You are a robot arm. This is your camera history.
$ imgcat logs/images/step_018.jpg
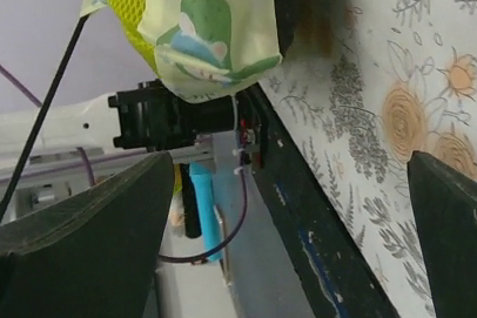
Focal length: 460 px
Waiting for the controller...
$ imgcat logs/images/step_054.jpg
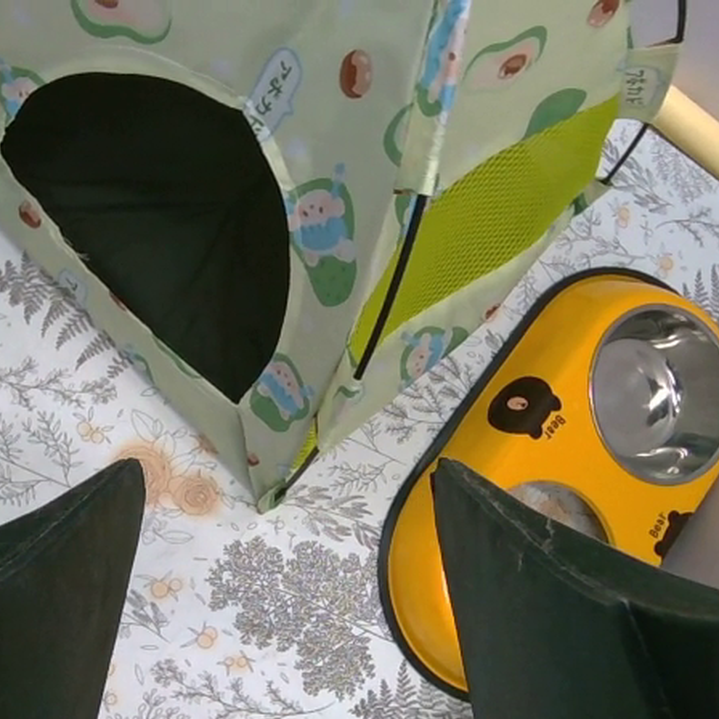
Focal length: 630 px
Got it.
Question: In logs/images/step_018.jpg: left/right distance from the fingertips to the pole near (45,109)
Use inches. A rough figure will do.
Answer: 11 in to the left.

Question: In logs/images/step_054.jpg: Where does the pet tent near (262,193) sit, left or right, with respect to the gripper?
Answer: Left.

